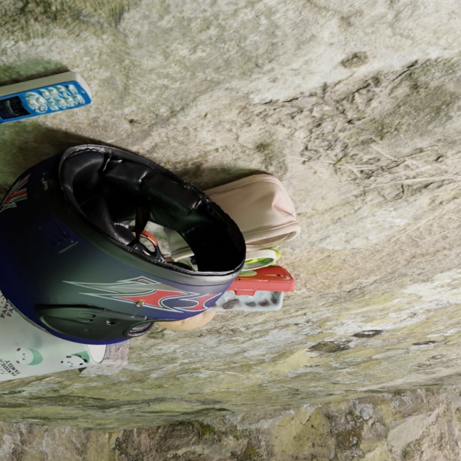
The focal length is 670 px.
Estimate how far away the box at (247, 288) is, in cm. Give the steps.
Edges: (211, 308), (294, 279)
Actual size ≈ 17.0 cm
Size in pixels = √((294 - 211)² + (308 - 279)²) = 88 px
Distance from the camera = focal length × actual size / size in pixels = 670 × 17.0 / 88 = 129.4 cm
